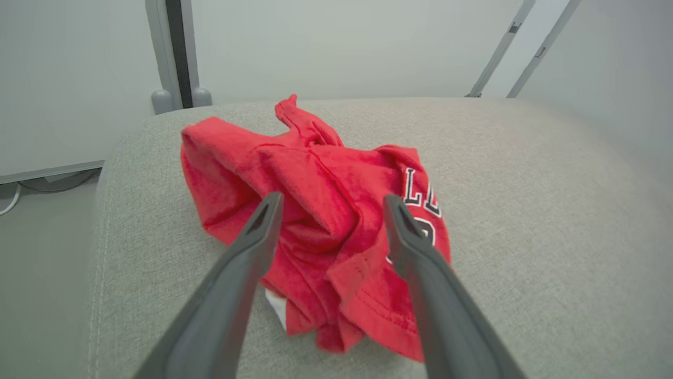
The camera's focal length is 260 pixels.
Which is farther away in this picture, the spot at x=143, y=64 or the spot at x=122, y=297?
the spot at x=143, y=64

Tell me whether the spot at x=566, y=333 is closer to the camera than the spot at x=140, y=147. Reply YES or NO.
YES

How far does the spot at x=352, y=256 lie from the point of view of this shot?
~5.0 in

